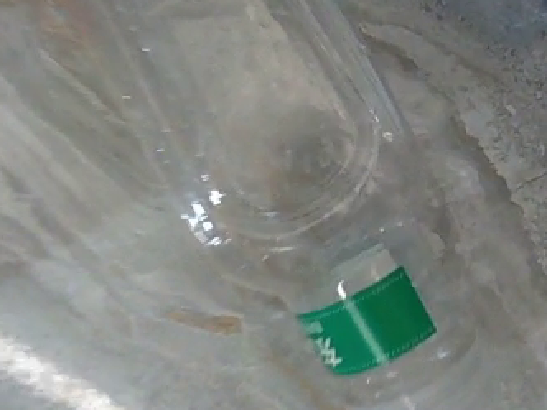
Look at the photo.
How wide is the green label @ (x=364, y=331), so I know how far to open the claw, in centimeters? About 1.8 centimeters.
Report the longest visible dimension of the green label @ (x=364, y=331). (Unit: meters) Somewhere around 0.029 meters.
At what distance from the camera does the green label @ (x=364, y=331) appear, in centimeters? 15.3 centimeters from the camera.
